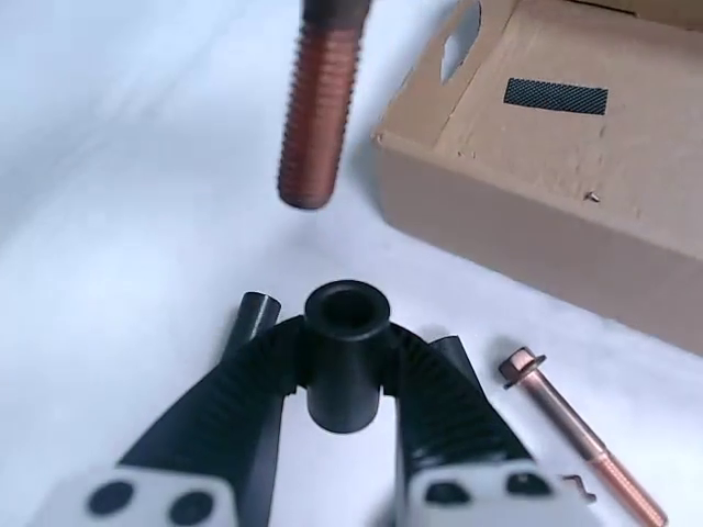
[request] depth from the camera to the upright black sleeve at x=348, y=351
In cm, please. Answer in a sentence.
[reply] The z-distance from the camera to the upright black sleeve at x=348, y=351 is 11.6 cm.
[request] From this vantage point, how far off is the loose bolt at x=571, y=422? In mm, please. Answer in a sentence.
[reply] The estimated depth of the loose bolt at x=571, y=422 from the camera is 189 mm.
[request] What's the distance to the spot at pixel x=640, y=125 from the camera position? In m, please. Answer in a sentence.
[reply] The spot at pixel x=640, y=125 lies at roughly 0.250 m from the camera.
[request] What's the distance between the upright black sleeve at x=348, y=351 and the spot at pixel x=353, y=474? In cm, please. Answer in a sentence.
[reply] The straight-line distance between the upright black sleeve at x=348, y=351 and the spot at pixel x=353, y=474 is 10.0 cm.
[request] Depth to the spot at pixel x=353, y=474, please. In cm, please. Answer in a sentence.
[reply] In camera coordinates, the spot at pixel x=353, y=474 has a depth of 19.5 cm.
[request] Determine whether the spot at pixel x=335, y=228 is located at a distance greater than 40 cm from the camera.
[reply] no
